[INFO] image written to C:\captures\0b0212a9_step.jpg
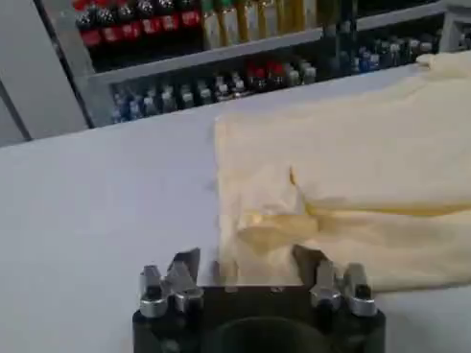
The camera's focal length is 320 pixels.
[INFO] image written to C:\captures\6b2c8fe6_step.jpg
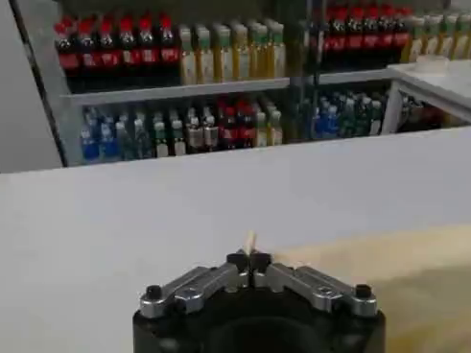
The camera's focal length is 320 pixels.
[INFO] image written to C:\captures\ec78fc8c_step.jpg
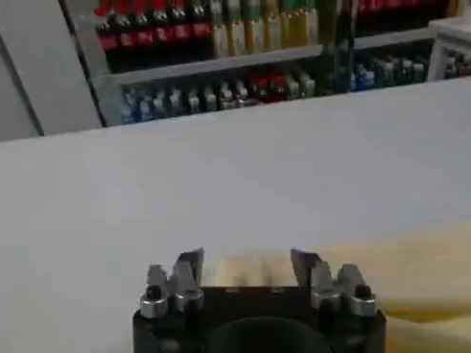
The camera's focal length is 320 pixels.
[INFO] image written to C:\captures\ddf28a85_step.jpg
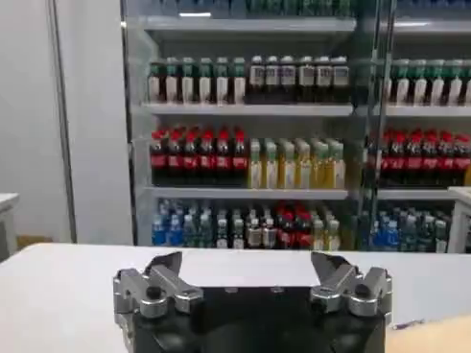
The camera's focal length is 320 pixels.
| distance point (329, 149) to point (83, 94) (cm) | 147.3 |
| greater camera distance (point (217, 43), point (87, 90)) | point (87, 90) |
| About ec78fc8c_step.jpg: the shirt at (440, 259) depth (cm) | 26.8 |
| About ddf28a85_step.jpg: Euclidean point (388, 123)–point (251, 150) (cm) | 76.1 |
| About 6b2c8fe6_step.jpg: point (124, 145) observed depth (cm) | 128.8 |
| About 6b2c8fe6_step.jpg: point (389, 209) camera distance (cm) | 42.3 |
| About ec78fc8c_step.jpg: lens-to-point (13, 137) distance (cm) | 193.4 |
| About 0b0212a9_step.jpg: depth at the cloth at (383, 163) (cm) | 31.1 |
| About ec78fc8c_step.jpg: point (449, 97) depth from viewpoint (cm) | 54.7 |
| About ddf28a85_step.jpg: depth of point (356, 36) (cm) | 131.9 |
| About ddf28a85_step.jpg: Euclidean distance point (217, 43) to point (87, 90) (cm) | 88.0 |
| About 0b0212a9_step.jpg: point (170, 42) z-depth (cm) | 116.7 |
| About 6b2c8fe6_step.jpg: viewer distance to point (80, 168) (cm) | 53.1 |
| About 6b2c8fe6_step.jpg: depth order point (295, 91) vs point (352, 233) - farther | point (295, 91) |
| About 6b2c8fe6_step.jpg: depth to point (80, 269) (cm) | 33.8 |
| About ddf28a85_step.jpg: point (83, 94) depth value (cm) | 189.6 |
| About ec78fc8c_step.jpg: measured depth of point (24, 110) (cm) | 185.6 |
